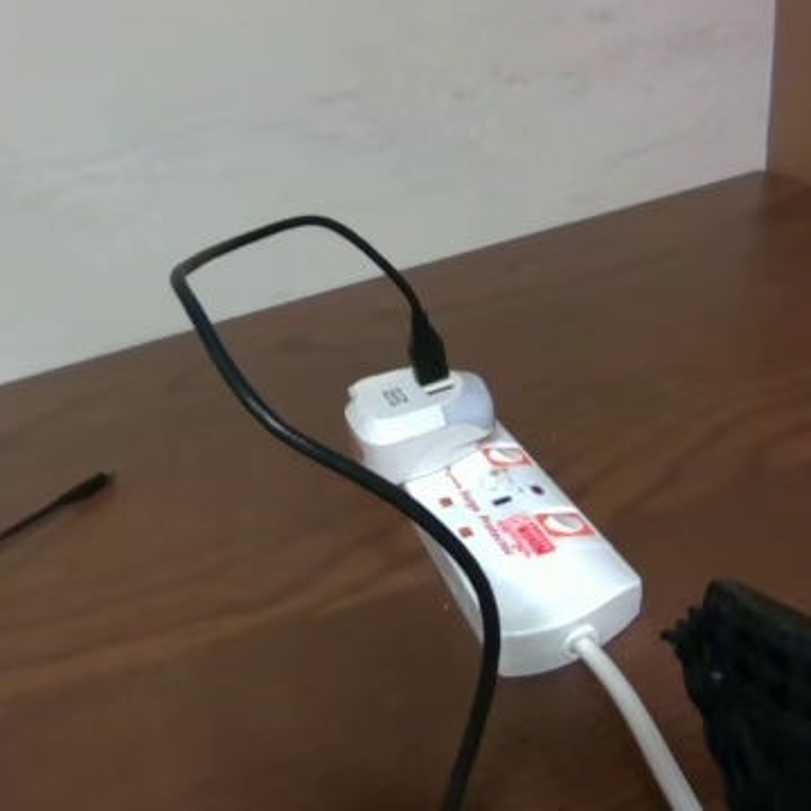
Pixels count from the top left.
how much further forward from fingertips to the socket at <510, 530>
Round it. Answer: Something like 0.18 m.
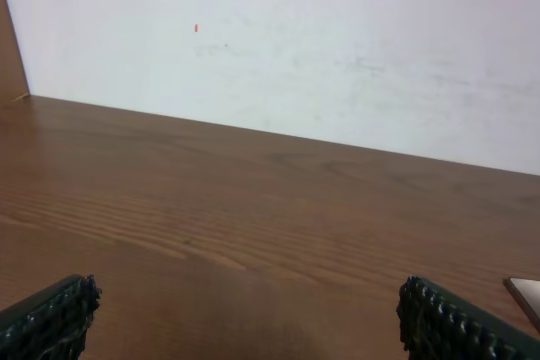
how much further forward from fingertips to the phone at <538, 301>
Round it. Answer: Something like 0.16 m.
